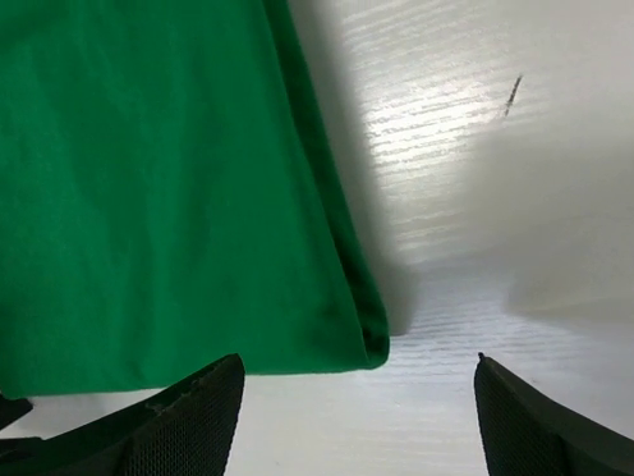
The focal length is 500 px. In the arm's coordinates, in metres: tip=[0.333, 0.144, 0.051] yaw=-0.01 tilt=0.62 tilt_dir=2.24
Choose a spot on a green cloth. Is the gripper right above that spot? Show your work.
Green cloth: at (154, 223)
Spot straight below the gripper: (406, 317)
Error right in the image: about -0.106 m
Error up in the image: about 0.026 m
Image right, in the arm's axes = (cos(yaw), sin(yaw)) = (cos(-0.01), sin(-0.01)) = (1.000, -0.010)
Image up, in the arm's axes = (-sin(yaw), cos(yaw)) = (0.010, 1.000)
Move = error right * image right + error up * image up = -0.106 * (1.000, -0.010) + 0.026 * (0.010, 1.000) = (-0.106, 0.027) m
New position = tip + move = (0.333, 0.144) + (-0.106, 0.027) = (0.227, 0.171) m
Distance to move = sqrt((-0.106)^2 + 0.027^2) = 0.109 m
Lined up (within 0.02 m)? 0.109 >= 0.02, so no
